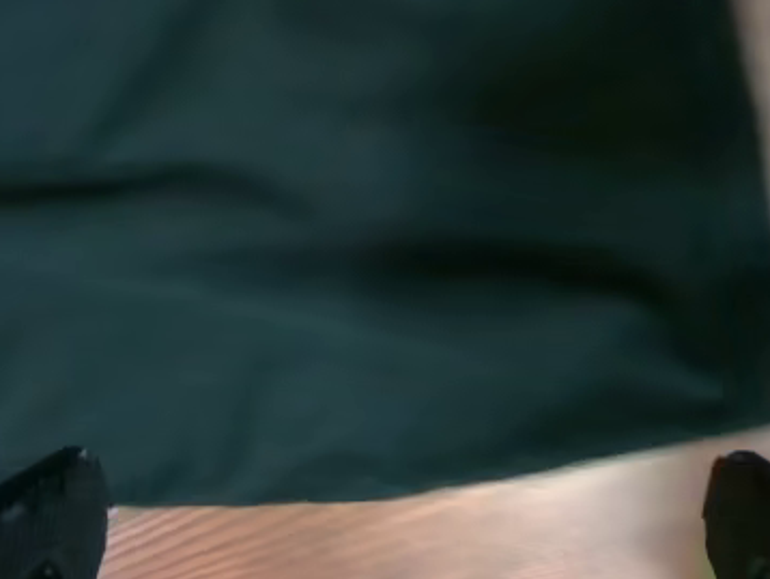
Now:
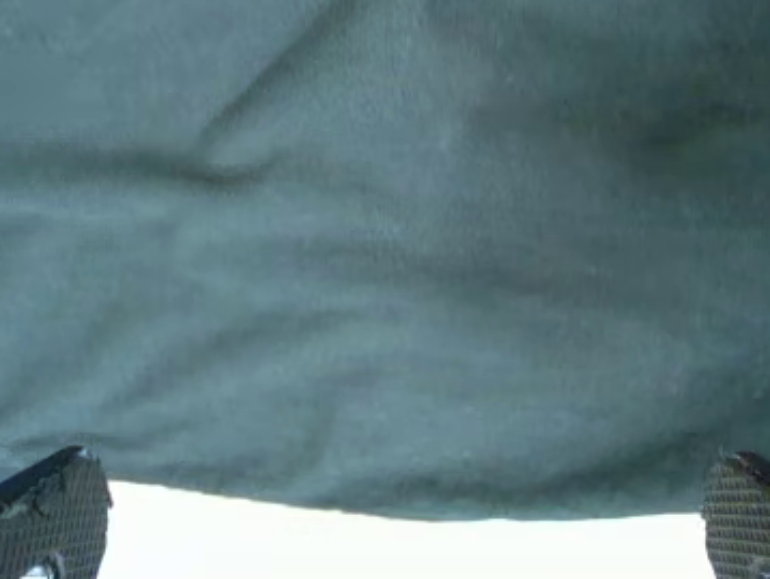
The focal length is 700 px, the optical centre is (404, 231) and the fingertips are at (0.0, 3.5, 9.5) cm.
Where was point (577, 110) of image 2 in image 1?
[450, 90]
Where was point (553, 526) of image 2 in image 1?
[495, 488]
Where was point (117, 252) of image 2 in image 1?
[12, 277]
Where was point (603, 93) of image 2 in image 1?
[472, 72]
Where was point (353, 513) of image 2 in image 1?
[293, 504]
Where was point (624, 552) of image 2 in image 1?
[567, 506]
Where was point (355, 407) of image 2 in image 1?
[283, 400]
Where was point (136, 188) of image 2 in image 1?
[26, 207]
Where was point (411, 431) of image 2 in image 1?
[342, 415]
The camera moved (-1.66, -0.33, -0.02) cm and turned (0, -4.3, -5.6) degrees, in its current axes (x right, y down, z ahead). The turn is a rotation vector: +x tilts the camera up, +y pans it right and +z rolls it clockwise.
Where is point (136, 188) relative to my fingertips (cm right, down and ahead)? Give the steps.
In image 1: (26, 207)
Lens distortion: small
With the camera's turn undone = (26, 207) rotated by (0, 4.3, 5.6) degrees = (95, 175)
Disparity in x = 95 - 136 = -41 px
Pixels from centre = 95 - 404 = -309 px
Depth = (focal length * move right - pixels from centre * move ahead) / disparity = (700 * (-1.66) - (-309) * (-0.02)) / (-41) = (-1162 - 6.18) / (-41) = -1168.18 / (-41) = 28.5 cm
Right of the camera = (x - centre x) * depth / focal length = (136 - 404) * 28.5 / 700 = -10.9 cm
Down from the camera = (y - centre y) * depth / focal length = (188 - 231) * 28.5 / 700 = -1.8 cm
From the fingertips = (right, down, depth) - fingertips = (-10.9, -1.8, 28.5) - (0.0, 3.5, 9.5) = (-10.9, -5.3, 19.0) cm
Between the fingers? no
